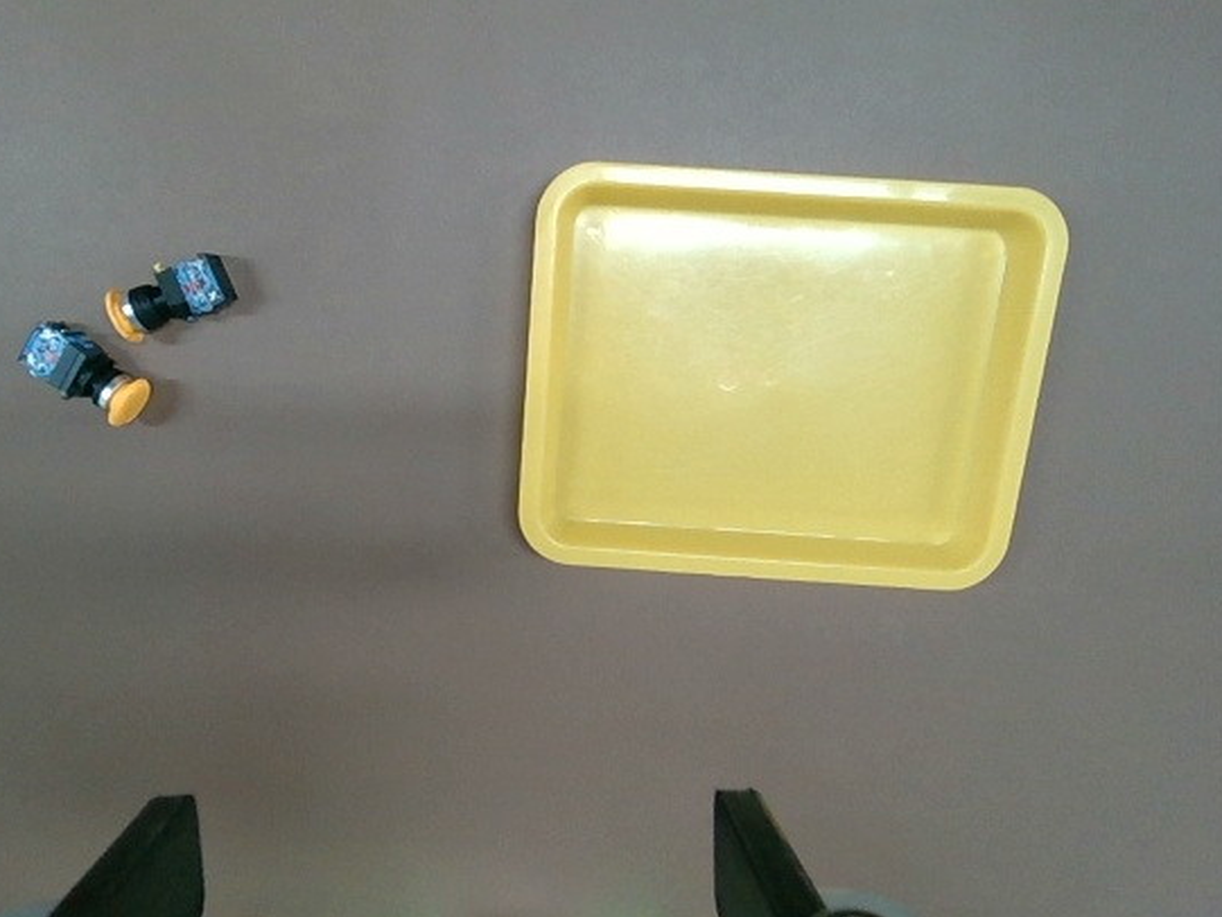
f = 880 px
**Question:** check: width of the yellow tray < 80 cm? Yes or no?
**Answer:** yes

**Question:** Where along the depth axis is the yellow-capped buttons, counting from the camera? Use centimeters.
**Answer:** roughly 58.7 cm

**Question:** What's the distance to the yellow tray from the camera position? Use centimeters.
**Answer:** roughly 59.4 cm

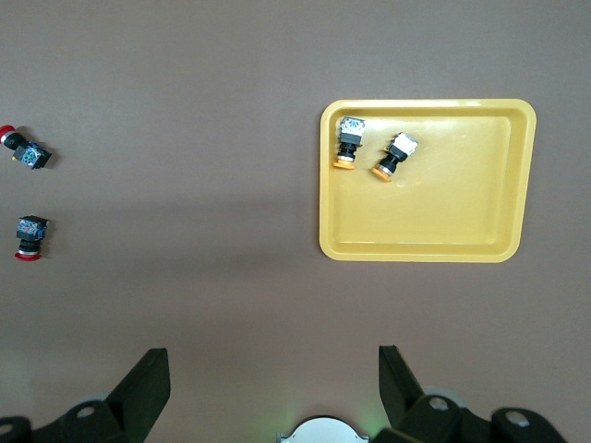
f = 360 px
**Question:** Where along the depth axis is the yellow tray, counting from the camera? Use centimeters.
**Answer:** roughly 61.4 cm

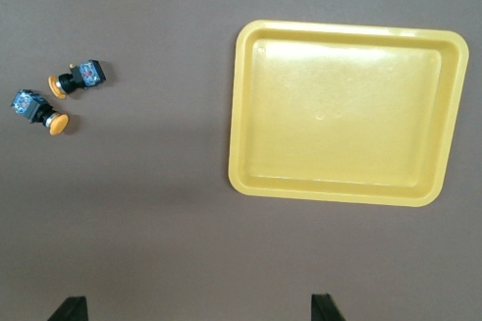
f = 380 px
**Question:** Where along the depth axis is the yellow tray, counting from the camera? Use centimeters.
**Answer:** roughly 59.2 cm

